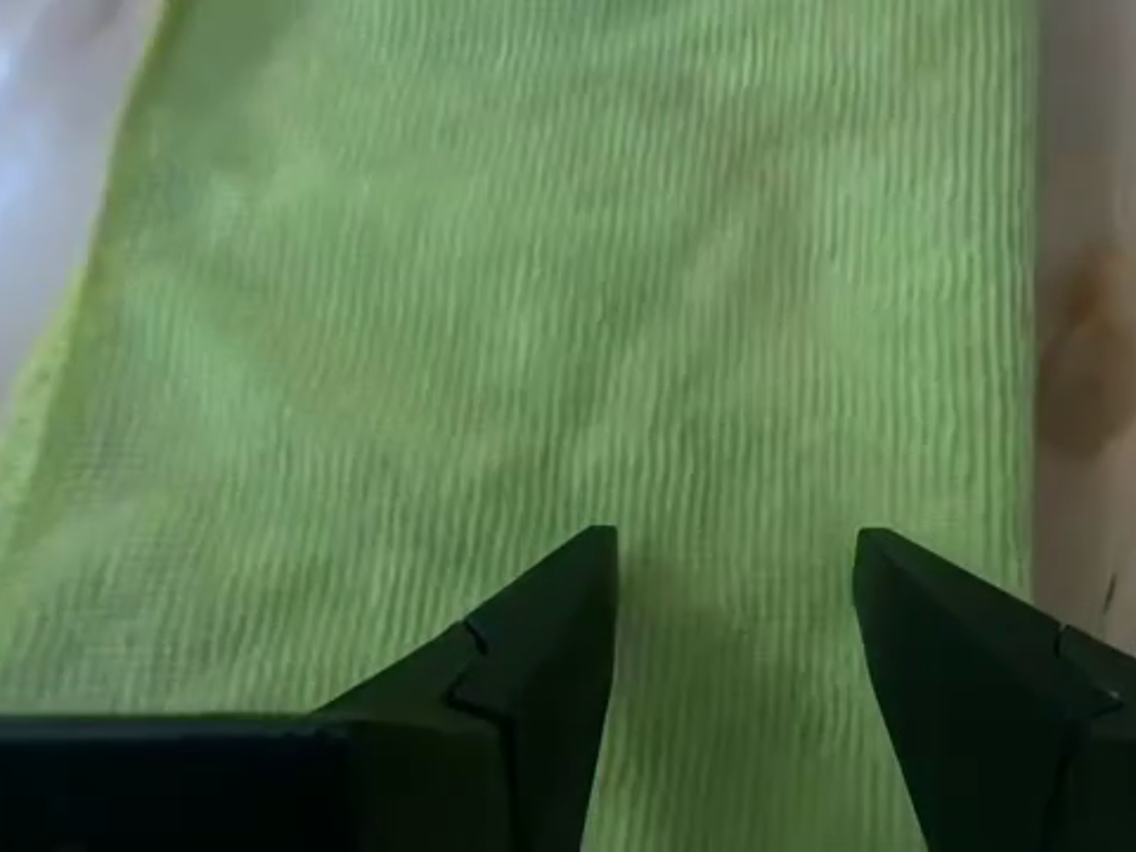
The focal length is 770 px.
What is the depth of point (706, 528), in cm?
11.2
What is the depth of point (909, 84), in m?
0.131
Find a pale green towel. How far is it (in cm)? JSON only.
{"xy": [562, 263], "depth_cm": 12.3}
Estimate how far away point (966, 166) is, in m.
0.126
